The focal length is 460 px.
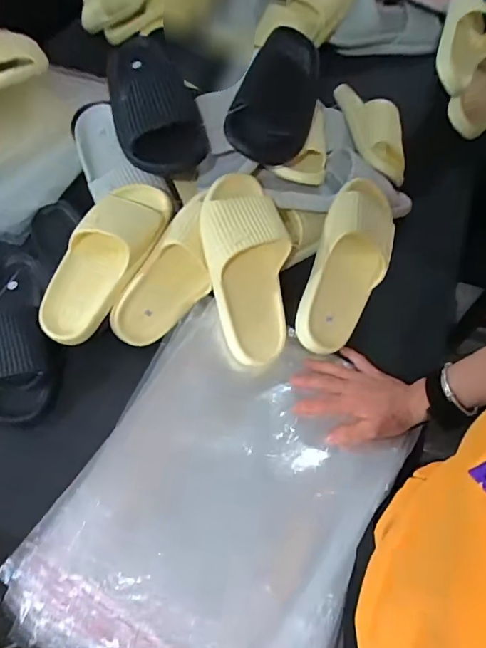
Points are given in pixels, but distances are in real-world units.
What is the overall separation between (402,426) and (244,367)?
0.658 ft

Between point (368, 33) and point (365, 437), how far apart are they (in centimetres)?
83.7

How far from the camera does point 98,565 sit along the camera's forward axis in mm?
459

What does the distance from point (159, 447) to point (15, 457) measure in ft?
0.591

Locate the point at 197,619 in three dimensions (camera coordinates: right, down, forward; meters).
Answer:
(-0.044, 0.281, 0.437)

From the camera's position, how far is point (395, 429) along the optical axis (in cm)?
53.6

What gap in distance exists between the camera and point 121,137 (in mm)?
670

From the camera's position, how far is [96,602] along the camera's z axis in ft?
1.458

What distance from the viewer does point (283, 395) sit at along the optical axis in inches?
22.52

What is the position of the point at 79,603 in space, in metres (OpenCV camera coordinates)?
(-0.157, 0.269, 0.443)

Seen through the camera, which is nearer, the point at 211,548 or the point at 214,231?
the point at 211,548

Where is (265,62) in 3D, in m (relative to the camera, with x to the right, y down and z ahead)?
(0.034, -0.393, 0.691)

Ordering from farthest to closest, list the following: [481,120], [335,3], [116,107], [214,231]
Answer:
[481,120]
[335,3]
[116,107]
[214,231]

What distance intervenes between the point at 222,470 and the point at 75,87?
82.6 centimetres

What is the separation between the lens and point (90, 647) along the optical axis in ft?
1.403

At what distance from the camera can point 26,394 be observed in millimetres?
586

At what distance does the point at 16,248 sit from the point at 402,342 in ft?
2.444

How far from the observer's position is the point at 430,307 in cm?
90.9

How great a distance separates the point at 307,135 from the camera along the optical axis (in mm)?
673

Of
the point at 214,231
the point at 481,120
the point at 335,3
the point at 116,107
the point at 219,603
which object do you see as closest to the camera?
the point at 219,603

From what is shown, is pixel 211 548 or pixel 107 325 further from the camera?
pixel 107 325

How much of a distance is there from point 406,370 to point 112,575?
0.753 m

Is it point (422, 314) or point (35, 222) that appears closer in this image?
point (35, 222)
